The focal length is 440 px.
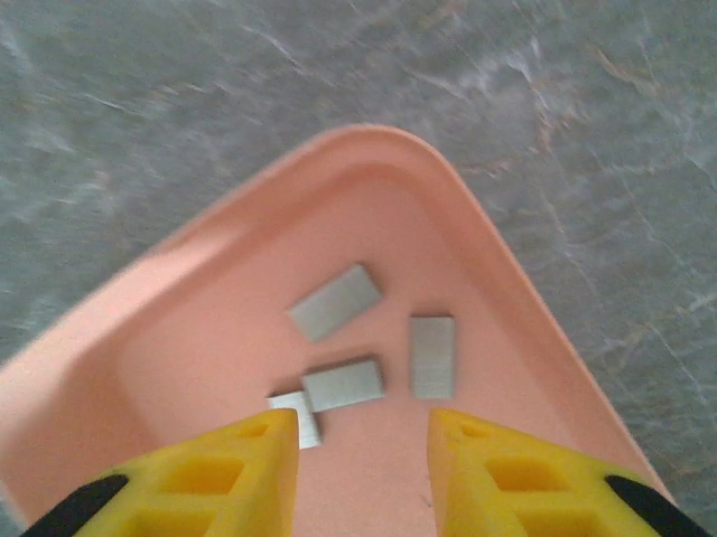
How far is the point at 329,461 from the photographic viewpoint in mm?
142

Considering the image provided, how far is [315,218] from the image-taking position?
132 mm

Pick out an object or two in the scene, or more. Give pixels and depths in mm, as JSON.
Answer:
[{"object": "salmon-pink tray", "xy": [168, 336], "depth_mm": 141}]

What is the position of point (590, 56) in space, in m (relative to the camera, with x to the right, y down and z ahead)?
(0.065, -0.059, 0.123)

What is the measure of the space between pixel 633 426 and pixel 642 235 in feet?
0.196

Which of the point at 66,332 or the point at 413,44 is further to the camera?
the point at 413,44

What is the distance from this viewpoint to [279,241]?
134 mm

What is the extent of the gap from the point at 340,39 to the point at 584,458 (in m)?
0.121

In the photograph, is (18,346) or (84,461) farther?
(18,346)

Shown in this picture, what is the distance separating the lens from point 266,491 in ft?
0.211

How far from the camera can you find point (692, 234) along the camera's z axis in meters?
0.127

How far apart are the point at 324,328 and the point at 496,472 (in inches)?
2.82

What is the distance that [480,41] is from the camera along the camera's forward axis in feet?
0.410

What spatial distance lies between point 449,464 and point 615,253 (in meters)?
0.091

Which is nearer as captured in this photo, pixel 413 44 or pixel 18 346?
pixel 413 44

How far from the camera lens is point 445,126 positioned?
0.129 metres

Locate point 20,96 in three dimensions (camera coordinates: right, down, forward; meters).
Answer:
(-0.108, -0.053, 0.137)

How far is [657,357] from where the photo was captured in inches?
5.20
